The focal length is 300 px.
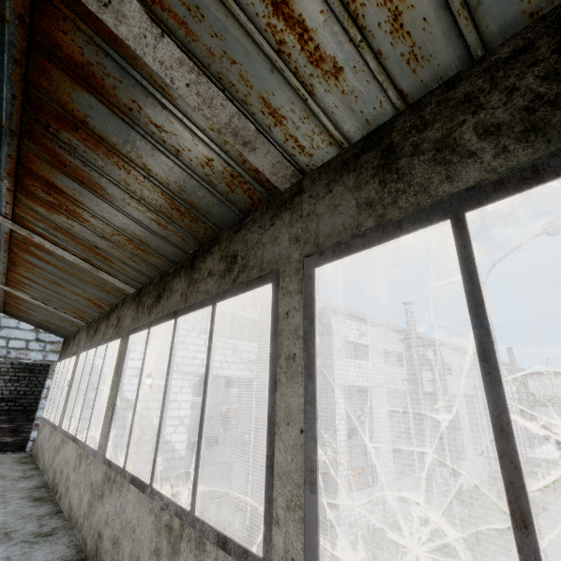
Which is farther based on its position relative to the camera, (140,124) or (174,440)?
(174,440)

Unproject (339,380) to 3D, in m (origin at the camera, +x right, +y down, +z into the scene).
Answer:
(3.19, 5.47, 16.48)

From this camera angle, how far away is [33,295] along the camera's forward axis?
226 inches

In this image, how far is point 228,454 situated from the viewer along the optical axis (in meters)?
25.4

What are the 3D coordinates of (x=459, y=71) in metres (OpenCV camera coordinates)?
(0.76, -0.88, 1.29)

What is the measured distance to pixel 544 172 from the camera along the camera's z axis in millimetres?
979

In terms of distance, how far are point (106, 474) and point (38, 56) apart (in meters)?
3.71

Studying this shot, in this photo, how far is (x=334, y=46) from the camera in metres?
1.34

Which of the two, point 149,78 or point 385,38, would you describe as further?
point 149,78

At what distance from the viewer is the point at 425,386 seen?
910 inches

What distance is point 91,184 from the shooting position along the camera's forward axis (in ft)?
8.28

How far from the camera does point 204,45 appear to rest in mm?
1455

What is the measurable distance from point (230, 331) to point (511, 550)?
1989 centimetres

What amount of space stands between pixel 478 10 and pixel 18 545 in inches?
220

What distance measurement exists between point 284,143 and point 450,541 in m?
19.7

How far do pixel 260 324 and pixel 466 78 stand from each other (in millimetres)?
11633

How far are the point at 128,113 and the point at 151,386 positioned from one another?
32.3ft

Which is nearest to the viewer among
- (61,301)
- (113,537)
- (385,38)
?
(385,38)

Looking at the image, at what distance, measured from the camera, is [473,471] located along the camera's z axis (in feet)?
82.4

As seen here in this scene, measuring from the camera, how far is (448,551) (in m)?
13.4

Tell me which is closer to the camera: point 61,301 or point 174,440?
point 61,301

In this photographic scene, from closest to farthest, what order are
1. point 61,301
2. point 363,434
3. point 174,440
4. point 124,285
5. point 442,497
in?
point 124,285 < point 61,301 < point 174,440 < point 442,497 < point 363,434

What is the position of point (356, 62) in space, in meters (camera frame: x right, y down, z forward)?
(0.34, -0.98, 1.37)
